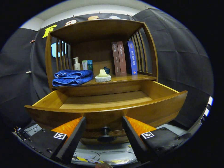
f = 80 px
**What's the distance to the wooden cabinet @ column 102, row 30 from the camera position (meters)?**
0.392m

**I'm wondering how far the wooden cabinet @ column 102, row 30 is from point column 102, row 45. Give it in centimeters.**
19.7cm

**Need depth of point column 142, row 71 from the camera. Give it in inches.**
18.7in

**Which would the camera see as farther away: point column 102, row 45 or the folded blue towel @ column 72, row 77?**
point column 102, row 45

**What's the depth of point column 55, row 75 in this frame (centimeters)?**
30.9cm

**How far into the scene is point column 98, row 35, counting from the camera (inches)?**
18.2in

